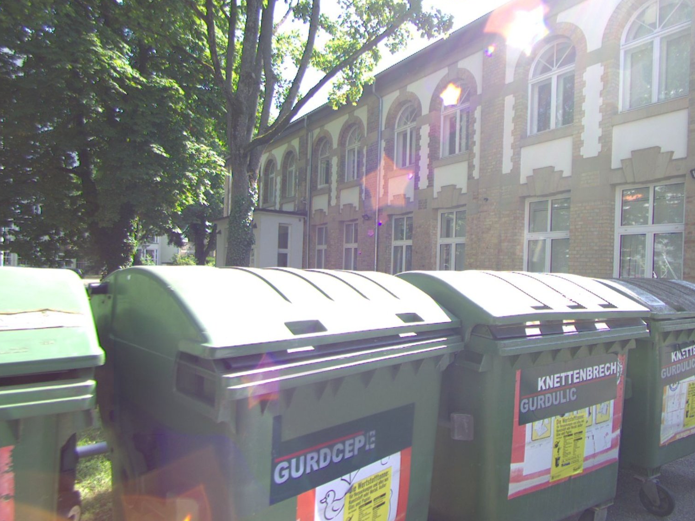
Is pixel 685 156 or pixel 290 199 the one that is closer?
pixel 685 156

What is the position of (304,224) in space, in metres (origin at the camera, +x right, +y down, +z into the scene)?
(-1.84, -1.45, 19.48)

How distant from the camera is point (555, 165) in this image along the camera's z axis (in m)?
10.2

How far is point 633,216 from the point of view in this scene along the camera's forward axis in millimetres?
9487

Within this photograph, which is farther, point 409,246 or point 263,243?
point 263,243

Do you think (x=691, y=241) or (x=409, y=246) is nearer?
(x=691, y=241)

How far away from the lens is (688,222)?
26.4 feet

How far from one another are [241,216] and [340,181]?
23.7 ft

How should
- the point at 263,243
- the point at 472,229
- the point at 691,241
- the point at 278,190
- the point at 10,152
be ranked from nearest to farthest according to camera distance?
the point at 691,241 < the point at 472,229 < the point at 10,152 < the point at 263,243 < the point at 278,190

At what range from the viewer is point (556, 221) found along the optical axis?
10.9 metres

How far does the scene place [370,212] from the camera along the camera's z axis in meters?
15.5

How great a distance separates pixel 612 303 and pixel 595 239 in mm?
7934

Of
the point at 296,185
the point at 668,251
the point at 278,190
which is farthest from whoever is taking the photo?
the point at 278,190

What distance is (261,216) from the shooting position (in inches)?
729

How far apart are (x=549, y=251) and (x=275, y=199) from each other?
1405 cm

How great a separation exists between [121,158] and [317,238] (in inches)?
337

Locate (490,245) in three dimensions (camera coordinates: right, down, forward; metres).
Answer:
(3.58, -0.36, 11.41)

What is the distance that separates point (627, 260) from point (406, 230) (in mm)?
8641

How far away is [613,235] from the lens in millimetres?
9317

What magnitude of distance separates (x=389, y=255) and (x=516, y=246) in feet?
16.3

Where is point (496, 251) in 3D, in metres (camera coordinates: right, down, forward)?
(3.71, -0.21, 11.34)

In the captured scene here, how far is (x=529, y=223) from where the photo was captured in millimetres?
11404

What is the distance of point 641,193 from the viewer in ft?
30.7
